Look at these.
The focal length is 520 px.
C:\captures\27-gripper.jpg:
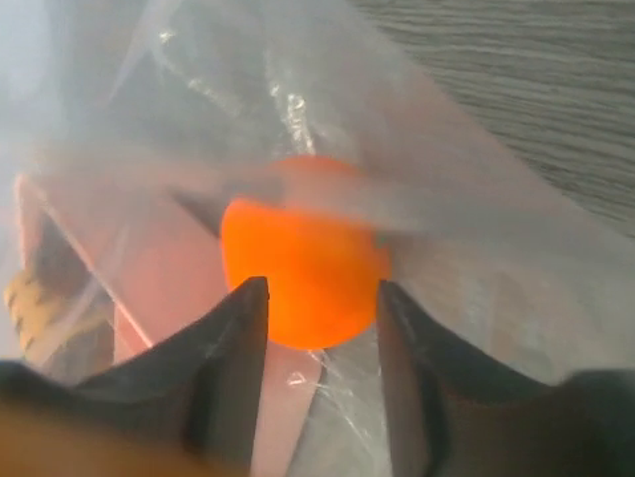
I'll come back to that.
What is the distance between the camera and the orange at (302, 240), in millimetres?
Around 180 mm.
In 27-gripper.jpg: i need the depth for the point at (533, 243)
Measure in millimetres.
Around 178 mm.
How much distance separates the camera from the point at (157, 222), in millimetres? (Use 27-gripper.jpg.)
Around 296 mm.
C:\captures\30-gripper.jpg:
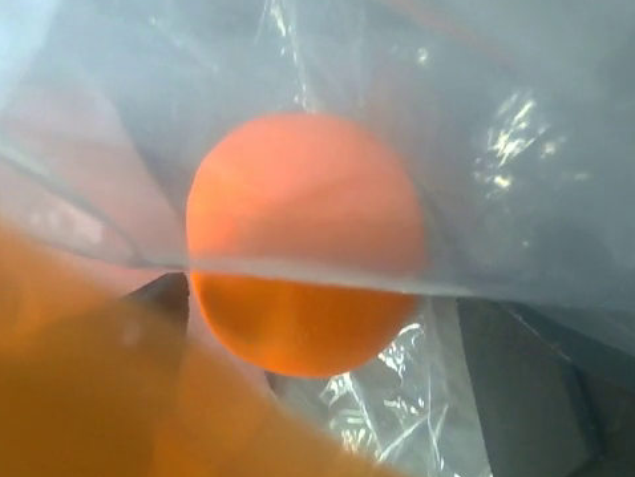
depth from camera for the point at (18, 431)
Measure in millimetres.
Around 73 mm.
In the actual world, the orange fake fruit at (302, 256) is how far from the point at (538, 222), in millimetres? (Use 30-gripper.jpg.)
Around 61 mm.
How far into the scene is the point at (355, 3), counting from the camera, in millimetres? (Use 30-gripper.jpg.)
Around 160 mm.
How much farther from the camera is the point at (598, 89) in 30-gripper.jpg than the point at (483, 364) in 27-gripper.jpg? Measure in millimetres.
34 mm.
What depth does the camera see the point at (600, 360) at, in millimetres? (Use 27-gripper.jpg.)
Around 171 mm.
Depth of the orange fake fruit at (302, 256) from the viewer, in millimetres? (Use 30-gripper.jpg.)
Around 120 mm.
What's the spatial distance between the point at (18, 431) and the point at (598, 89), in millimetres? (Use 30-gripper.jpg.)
Around 131 mm.
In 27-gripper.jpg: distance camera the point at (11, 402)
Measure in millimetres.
Around 36 mm.
